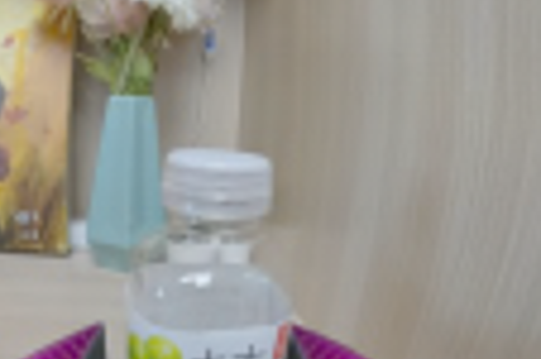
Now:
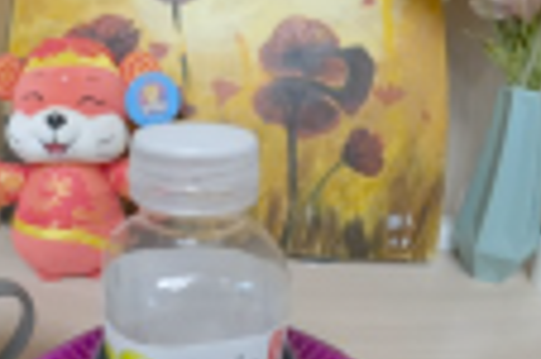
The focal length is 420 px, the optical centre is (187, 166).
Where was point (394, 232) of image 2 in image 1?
[25, 226]
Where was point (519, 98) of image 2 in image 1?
[114, 103]
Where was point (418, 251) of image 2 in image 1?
[49, 242]
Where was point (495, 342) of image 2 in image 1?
[74, 311]
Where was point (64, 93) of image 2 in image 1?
out of view
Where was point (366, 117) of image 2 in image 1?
out of view
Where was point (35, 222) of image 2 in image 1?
out of view
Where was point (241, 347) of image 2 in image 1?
moved
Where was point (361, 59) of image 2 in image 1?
out of view
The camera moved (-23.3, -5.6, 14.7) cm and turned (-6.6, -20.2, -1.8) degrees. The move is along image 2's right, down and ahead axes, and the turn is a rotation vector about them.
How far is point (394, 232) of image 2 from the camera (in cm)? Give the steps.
Match in image 1: (25, 226)
Lens distortion: too large to triangulate
Depth by eye ≈ 39.1 cm
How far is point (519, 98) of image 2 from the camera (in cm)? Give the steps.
Match in image 1: (114, 103)
Lens distortion: too large to triangulate
Depth by eye ≈ 29.7 cm
